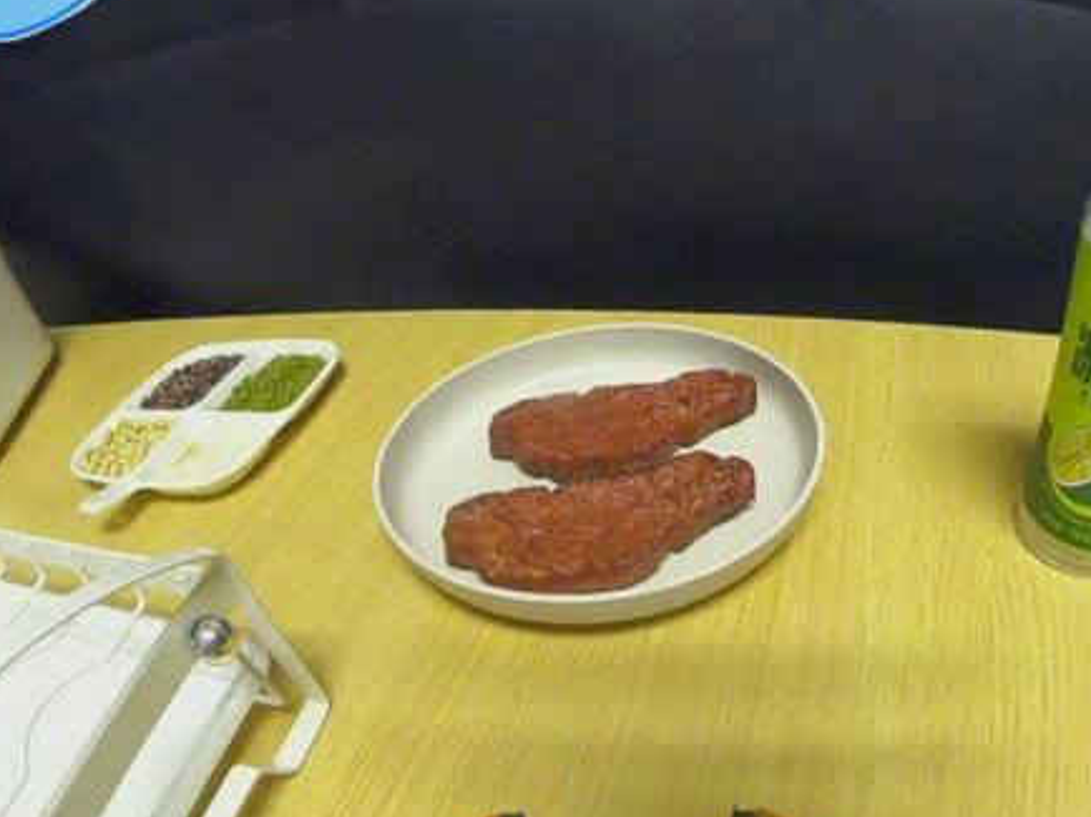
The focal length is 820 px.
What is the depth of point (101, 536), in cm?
38.4
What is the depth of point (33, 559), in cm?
27.3
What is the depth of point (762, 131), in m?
0.473
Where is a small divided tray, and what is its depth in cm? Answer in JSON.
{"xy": [204, 446], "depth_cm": 41.3}
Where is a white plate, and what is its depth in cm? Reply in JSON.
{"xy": [441, 466], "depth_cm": 37.7}
